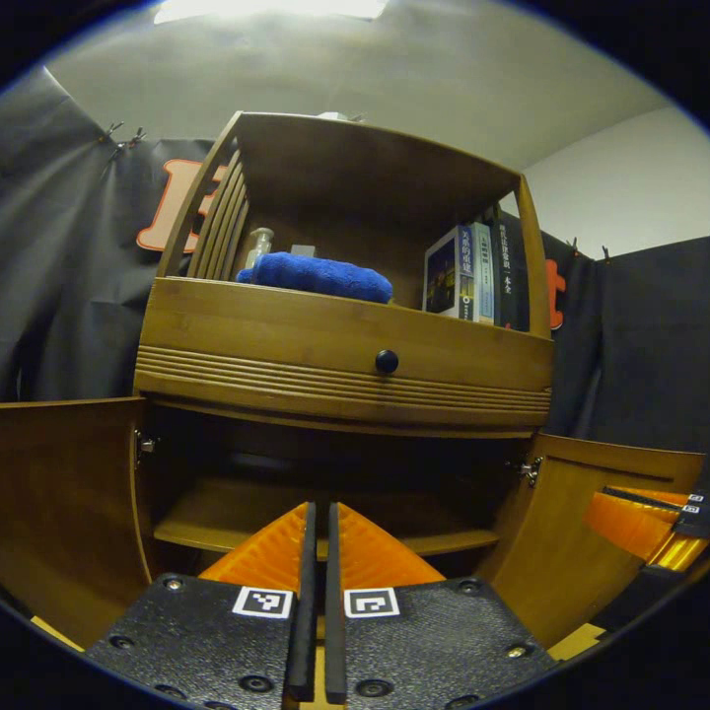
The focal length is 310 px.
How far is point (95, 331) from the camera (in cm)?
57.4
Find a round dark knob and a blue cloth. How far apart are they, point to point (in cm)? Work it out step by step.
Round dark knob: at (389, 361), depth ≈ 32.2 cm
Blue cloth: at (296, 272), depth ≈ 36.2 cm
Difference in the image plane ≈ 15.7 cm
Depth difference = 36.2 - 32.2 = 4.0 cm
Total distance = √(difference in the image plane² + depth difference²) = √(15.7² + 4.0²) = 16.2 cm
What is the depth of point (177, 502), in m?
0.429
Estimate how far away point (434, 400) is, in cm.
34.0
